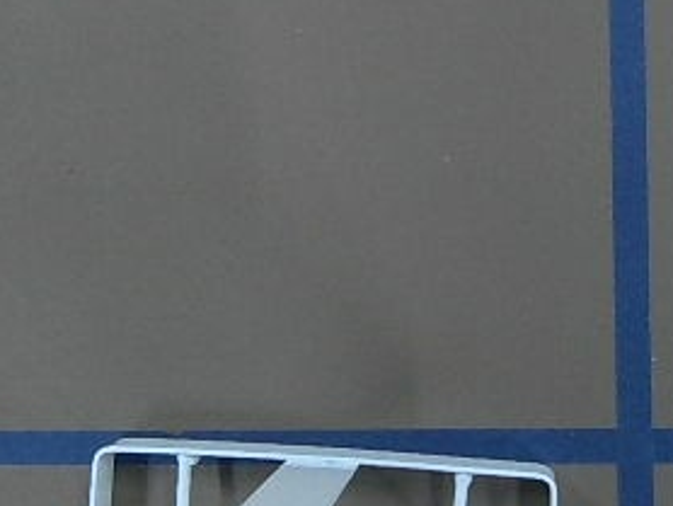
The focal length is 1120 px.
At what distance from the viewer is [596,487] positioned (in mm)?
321

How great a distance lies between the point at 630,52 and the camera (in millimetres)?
317

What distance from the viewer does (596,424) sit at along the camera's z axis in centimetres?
32.1

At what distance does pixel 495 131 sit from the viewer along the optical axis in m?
0.324

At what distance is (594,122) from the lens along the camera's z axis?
319 millimetres

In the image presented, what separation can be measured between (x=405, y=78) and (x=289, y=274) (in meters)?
0.067

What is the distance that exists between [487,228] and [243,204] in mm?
73

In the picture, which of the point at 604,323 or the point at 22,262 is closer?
the point at 604,323

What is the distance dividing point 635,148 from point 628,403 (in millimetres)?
73

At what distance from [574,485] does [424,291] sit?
7.1cm

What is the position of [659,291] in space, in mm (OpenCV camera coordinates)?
(93, 11, 317)

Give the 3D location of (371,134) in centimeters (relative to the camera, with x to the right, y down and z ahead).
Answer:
(1.0, -3.5, 33.0)

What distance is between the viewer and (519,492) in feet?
1.057

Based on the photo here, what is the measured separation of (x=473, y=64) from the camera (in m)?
0.325

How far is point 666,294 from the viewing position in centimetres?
31.7

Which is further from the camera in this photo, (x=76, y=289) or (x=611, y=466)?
(x=76, y=289)

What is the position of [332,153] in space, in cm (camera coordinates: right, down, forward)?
(-0.1, -2.9, 33.2)

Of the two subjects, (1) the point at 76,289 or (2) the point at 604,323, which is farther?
(1) the point at 76,289

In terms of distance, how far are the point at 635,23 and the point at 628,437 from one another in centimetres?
12.0

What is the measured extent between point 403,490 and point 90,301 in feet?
0.356

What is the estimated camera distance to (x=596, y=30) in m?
0.318
